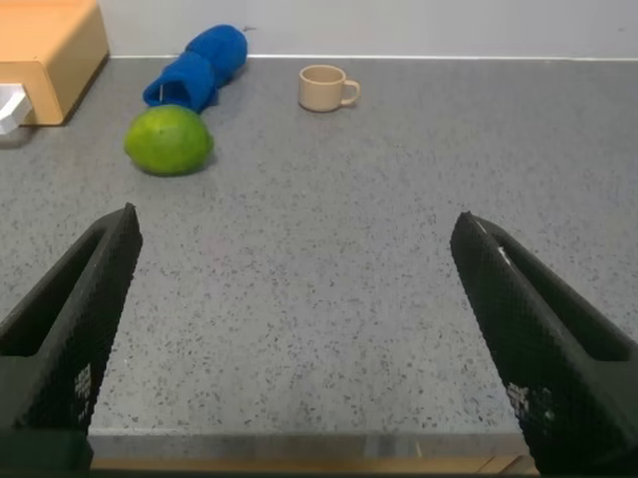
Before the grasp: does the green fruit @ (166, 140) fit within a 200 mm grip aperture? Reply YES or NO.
YES

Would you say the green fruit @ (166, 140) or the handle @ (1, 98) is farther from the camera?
handle

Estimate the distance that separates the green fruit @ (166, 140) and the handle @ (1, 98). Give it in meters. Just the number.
0.217

